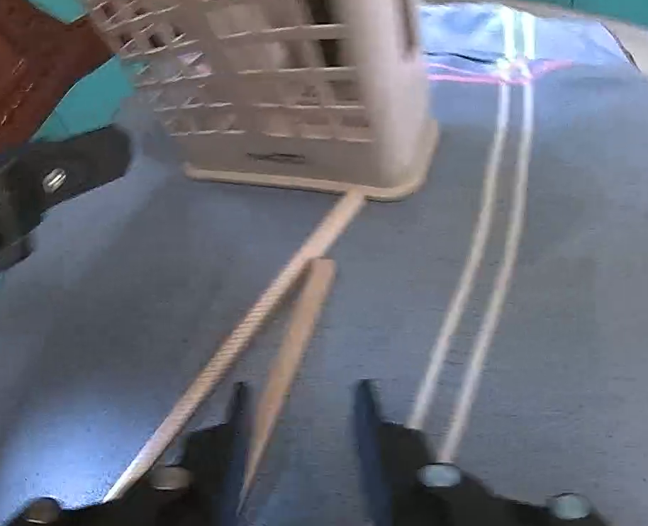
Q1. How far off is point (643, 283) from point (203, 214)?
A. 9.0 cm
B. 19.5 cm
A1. B.

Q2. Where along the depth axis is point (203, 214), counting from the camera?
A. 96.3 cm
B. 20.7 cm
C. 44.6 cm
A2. B.

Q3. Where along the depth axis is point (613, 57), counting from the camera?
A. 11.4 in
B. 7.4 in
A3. B.

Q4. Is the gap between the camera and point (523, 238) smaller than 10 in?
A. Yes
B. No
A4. A.

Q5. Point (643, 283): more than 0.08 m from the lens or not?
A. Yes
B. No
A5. A.

